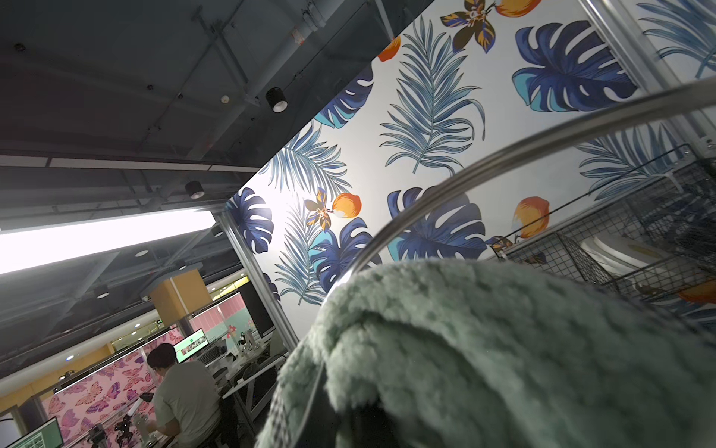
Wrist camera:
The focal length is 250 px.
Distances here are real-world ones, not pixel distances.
**What is the Euclidean distance between the spot at column 494, row 249 and the spot at column 95, row 248?**
34.6 in or so.

**Distance of the spot at column 418, row 155 from the lens?**
24.7 in or so.

**Could you estimate how much farther the spot at column 494, row 249 is from the camera than the spot at column 344, row 421?**
That's about 20.7 in.

